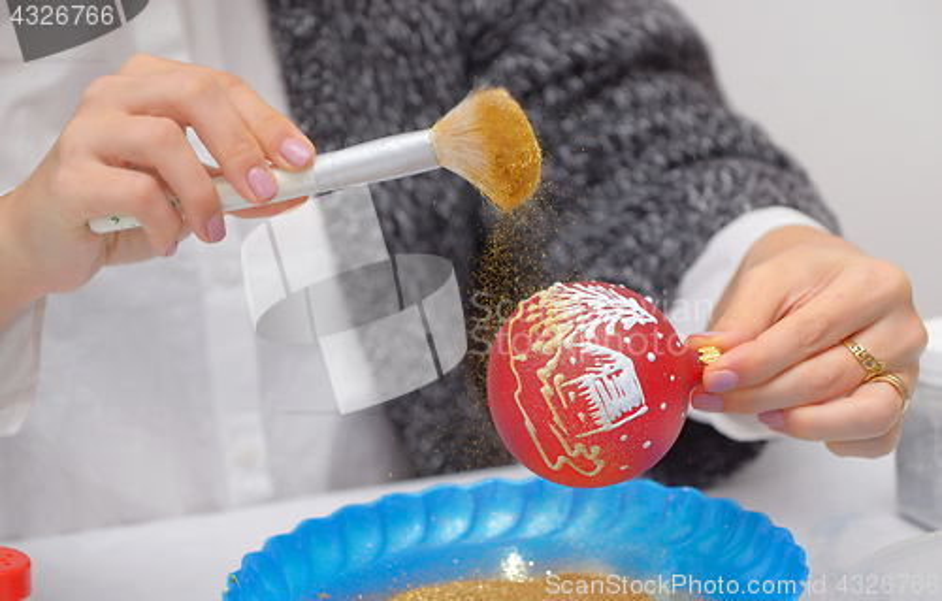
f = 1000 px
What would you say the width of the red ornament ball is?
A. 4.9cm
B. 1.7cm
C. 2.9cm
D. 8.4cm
D
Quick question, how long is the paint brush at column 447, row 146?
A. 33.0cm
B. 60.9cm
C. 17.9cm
C
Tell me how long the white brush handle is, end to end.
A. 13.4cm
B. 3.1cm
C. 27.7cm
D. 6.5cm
A
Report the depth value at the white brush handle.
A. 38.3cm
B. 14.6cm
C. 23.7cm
A
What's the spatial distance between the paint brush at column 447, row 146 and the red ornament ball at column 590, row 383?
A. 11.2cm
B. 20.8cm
A
